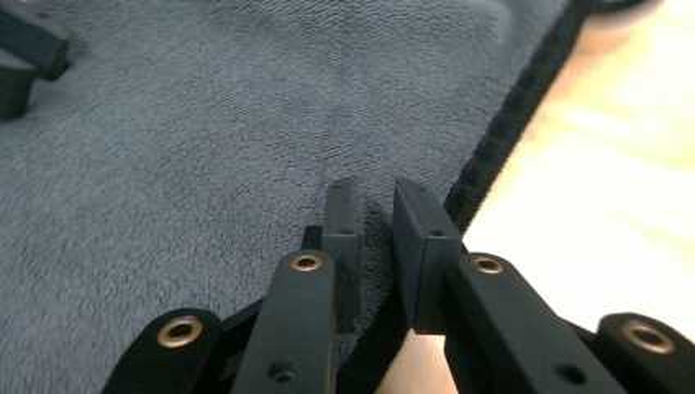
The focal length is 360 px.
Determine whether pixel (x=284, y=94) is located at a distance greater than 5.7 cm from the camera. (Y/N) Y
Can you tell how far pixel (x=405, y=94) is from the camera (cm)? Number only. 13
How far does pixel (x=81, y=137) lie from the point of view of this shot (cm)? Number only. 12
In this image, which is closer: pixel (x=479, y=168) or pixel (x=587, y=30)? pixel (x=479, y=168)
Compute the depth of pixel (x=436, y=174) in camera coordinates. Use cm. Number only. 11
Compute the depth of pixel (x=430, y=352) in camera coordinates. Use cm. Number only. 10
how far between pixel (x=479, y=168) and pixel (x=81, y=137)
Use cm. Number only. 13
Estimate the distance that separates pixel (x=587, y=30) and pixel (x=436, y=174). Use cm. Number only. 12
